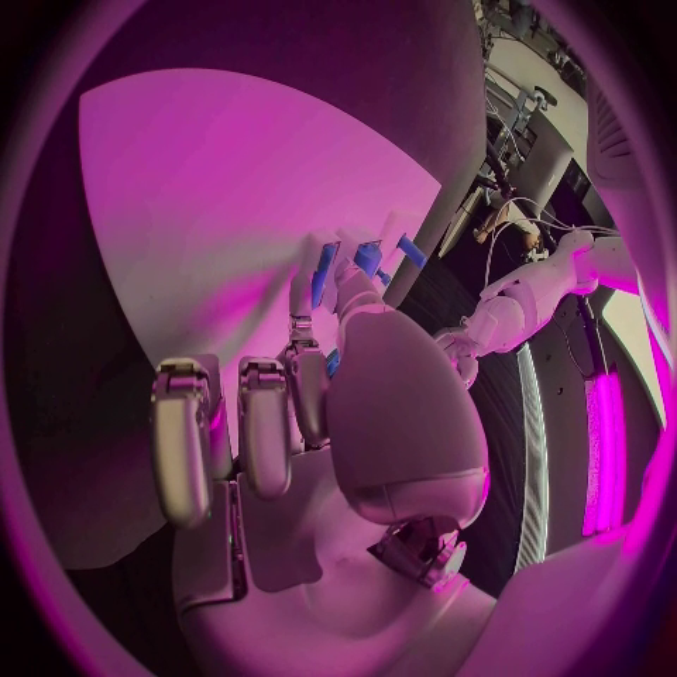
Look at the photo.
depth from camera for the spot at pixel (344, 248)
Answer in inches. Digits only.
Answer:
5.2
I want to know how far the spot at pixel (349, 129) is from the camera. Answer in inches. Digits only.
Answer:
3.2
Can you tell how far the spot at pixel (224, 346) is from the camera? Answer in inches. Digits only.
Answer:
4.5
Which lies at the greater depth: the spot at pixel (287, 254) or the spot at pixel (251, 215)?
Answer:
spot at pixel (287, 254)
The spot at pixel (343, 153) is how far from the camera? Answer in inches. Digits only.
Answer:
3.6
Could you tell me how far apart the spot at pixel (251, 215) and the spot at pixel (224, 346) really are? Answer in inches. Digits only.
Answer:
2.8
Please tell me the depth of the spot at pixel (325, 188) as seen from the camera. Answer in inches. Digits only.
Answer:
3.9
